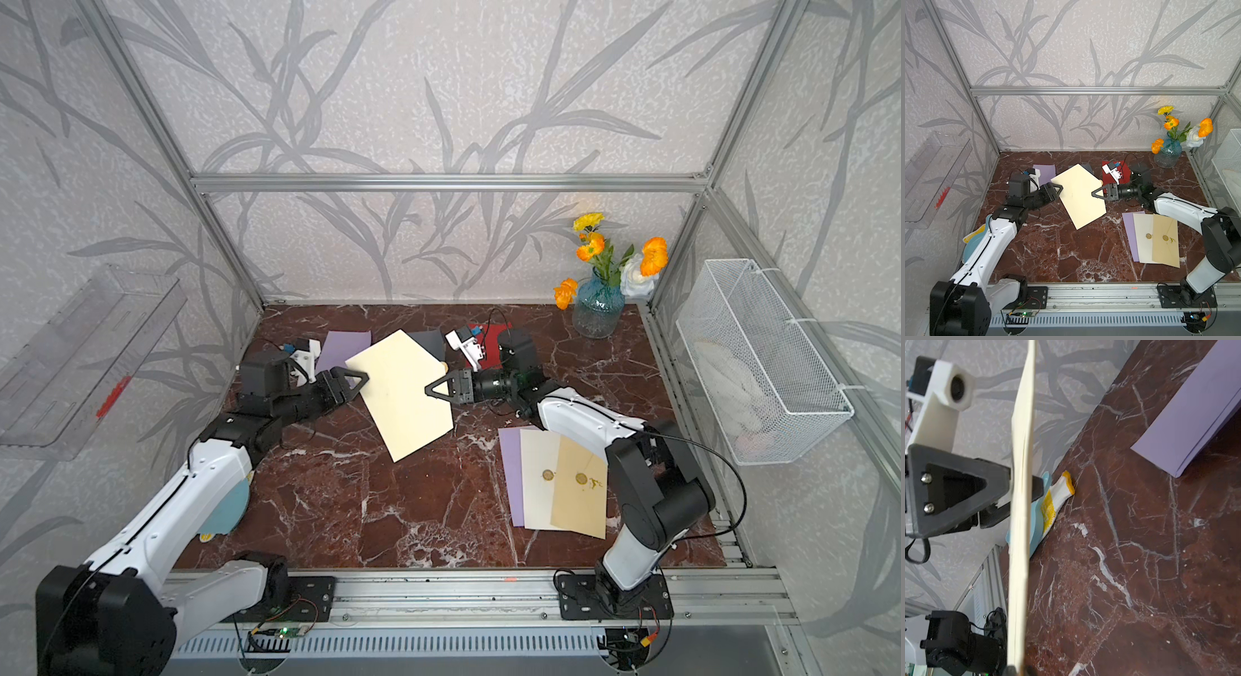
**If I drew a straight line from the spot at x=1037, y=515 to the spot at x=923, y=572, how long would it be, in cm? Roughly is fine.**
About 42 cm apart.

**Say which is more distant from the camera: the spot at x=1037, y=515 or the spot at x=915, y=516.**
The spot at x=1037, y=515.

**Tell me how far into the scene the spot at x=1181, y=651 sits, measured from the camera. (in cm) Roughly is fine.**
About 27 cm from the camera.

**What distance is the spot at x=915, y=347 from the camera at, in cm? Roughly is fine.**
About 48 cm.

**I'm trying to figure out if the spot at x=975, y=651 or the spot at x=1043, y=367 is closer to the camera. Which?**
The closer one is the spot at x=975, y=651.

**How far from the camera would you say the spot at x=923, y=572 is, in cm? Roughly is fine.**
69 cm.

